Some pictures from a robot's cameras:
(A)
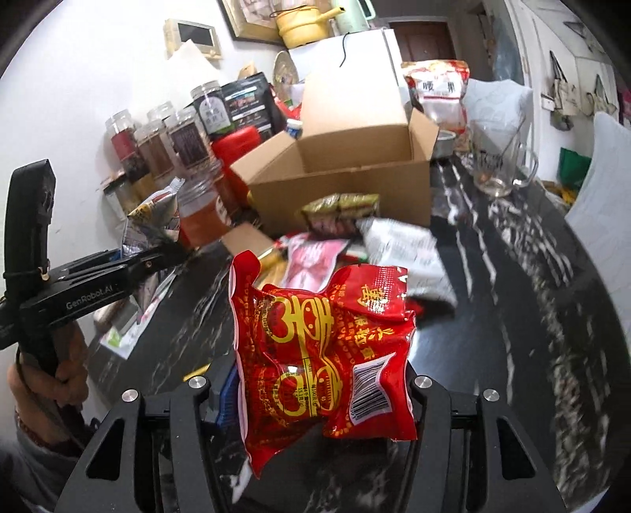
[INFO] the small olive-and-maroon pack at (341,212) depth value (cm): 24.6
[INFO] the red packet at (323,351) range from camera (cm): 9.6
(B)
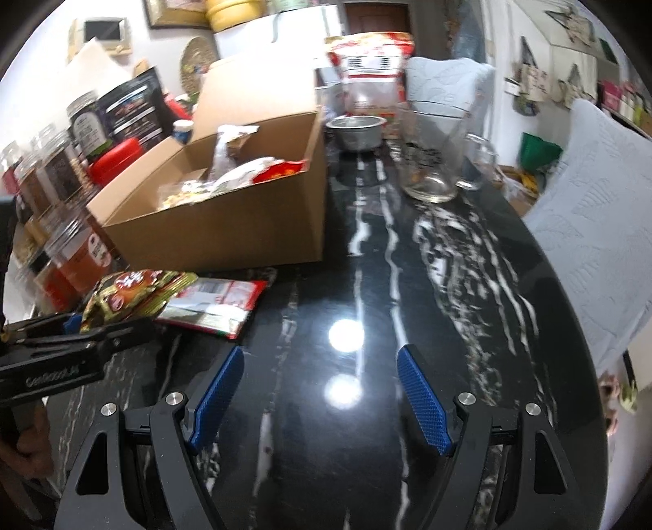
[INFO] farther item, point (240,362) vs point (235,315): point (235,315)
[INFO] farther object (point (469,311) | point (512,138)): point (512,138)
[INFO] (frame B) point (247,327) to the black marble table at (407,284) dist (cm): 13.4
